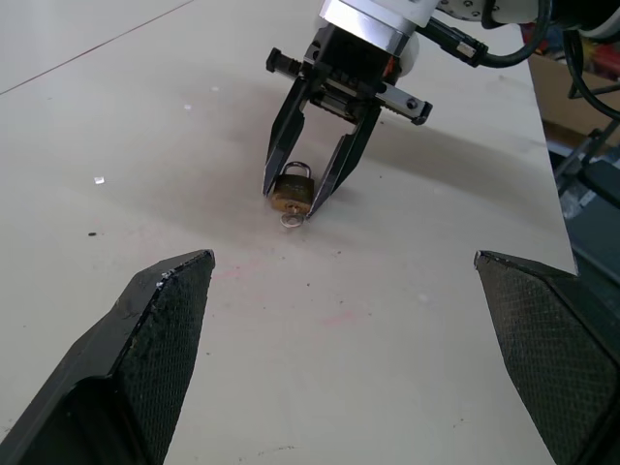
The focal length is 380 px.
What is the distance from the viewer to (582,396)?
0.063 metres

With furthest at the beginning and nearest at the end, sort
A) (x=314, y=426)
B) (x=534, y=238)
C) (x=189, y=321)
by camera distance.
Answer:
1. (x=534, y=238)
2. (x=314, y=426)
3. (x=189, y=321)

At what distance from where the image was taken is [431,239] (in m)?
0.222

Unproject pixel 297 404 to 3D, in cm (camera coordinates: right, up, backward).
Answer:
(-0.5, -6.5, -14.4)

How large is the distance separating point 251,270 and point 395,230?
0.088m

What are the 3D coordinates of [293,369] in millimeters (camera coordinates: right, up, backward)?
(-7, -55, -154)

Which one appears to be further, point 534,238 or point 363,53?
point 534,238

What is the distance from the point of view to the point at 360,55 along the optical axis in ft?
0.629

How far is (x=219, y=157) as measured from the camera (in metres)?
0.232

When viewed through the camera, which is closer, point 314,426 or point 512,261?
point 512,261

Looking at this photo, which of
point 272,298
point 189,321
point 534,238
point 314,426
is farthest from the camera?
point 534,238

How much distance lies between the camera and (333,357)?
0.161m

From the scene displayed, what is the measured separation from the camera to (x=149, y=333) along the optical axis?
2.60 inches

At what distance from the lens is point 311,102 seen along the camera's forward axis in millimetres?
221

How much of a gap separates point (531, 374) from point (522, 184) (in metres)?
0.249

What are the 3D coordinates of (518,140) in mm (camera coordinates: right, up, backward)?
(185, 83, -335)

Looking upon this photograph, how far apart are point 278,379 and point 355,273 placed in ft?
0.223

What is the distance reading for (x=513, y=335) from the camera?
82 mm

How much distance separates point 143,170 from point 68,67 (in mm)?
117

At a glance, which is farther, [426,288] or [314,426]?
[426,288]

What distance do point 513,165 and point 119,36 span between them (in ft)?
1.087

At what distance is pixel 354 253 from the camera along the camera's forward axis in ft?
0.669

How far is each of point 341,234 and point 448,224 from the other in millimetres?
71
